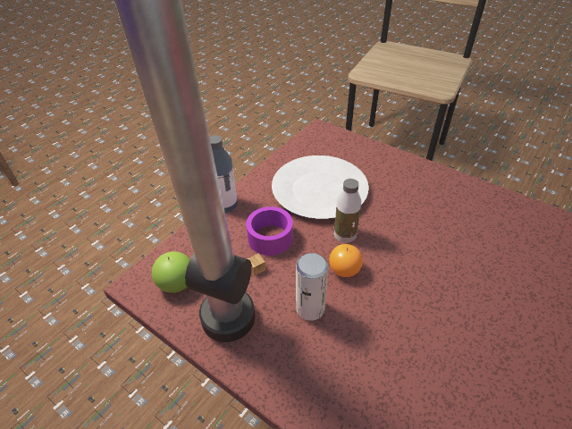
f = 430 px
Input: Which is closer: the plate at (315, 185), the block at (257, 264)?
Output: block
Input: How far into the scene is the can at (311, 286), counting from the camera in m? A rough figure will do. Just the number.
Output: 0.70
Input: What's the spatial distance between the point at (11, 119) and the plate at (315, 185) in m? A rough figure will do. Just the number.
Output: 2.22
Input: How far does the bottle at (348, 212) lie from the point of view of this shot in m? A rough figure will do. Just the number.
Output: 0.84
